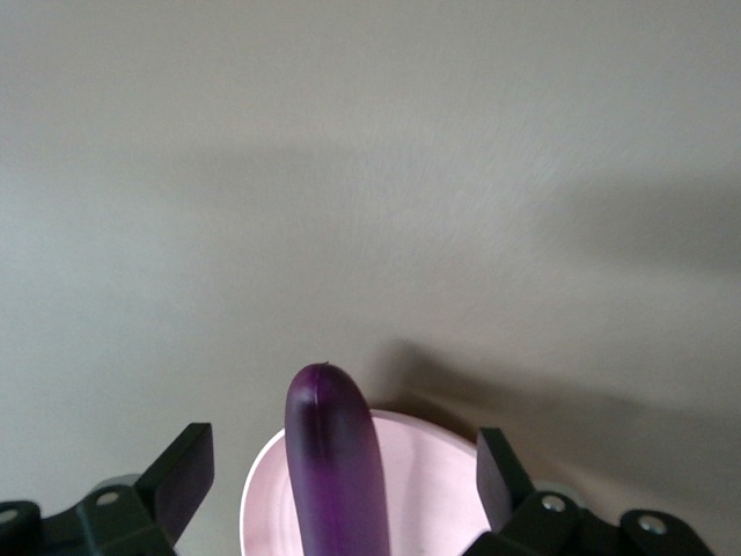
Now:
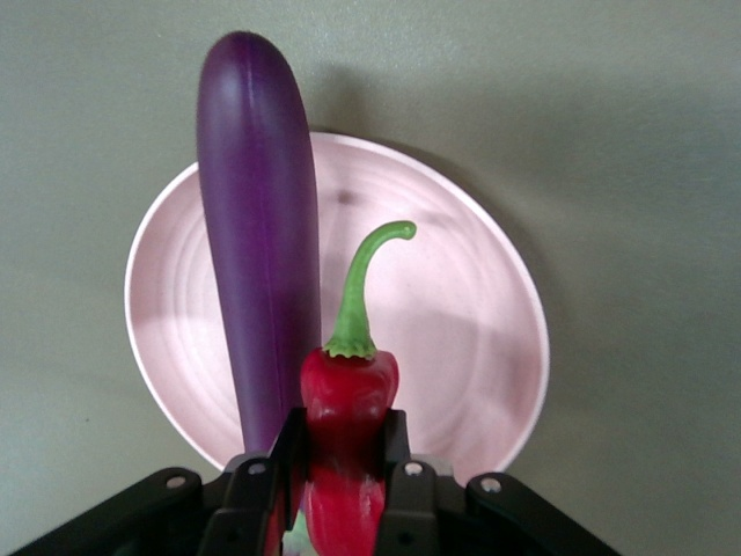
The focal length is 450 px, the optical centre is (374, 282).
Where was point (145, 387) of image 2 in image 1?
out of view
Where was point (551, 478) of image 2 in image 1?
out of view
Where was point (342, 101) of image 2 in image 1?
[411, 372]
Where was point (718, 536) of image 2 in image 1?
out of view
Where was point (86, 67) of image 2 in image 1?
[231, 331]
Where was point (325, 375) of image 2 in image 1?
out of view
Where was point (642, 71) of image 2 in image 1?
[686, 370]
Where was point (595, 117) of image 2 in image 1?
[646, 407]
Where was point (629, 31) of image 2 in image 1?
[665, 336]
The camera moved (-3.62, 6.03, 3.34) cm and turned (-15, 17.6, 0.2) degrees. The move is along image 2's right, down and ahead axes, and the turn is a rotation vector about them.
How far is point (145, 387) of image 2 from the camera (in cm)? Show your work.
In image 1: out of view, so can't triangulate
Depth by eye ≈ 26.9 cm
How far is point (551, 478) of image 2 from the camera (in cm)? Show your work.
In image 1: out of view, so can't triangulate
Depth by eye ≈ 23.2 cm
